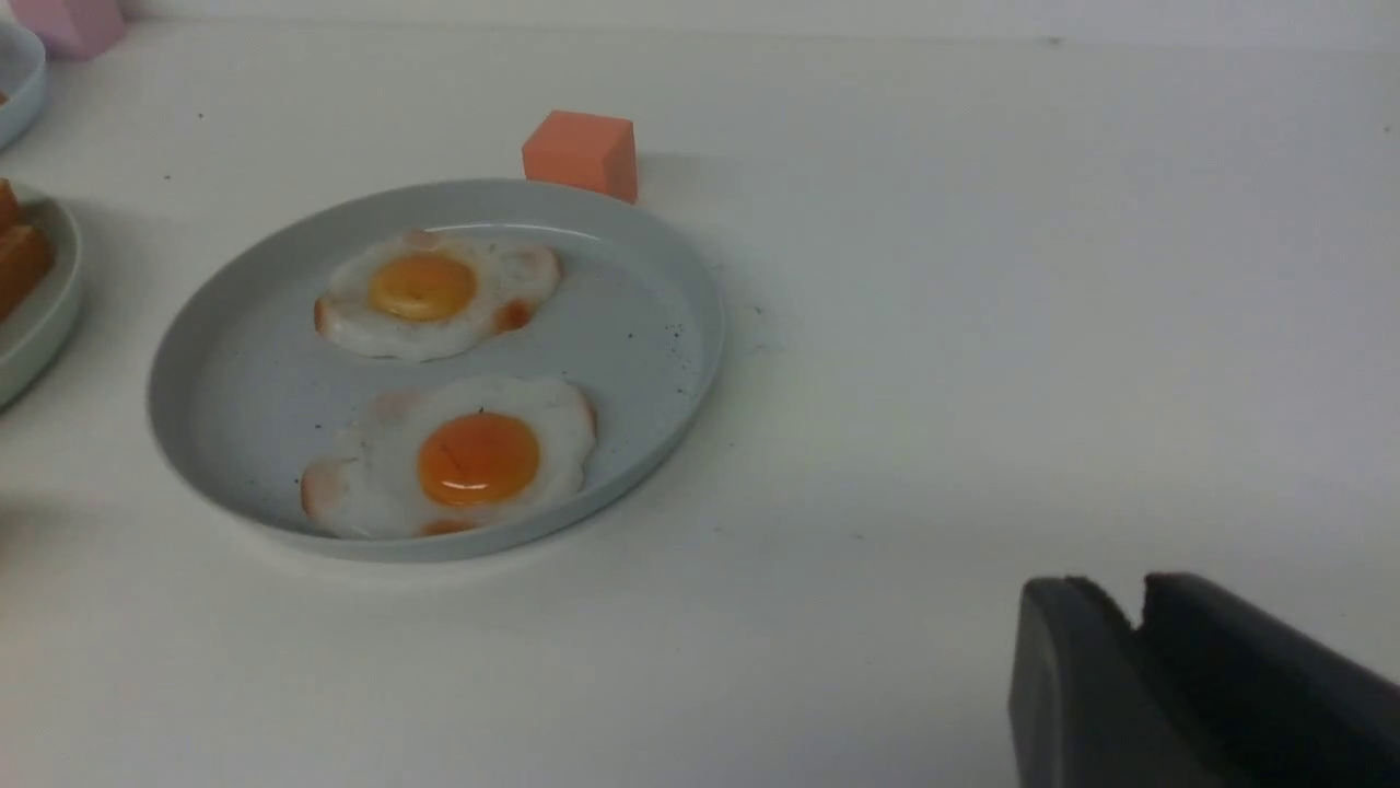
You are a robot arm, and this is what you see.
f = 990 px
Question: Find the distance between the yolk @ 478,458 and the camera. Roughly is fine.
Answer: 0.30 meters, roughly.

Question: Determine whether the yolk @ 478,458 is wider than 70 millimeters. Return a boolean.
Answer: False

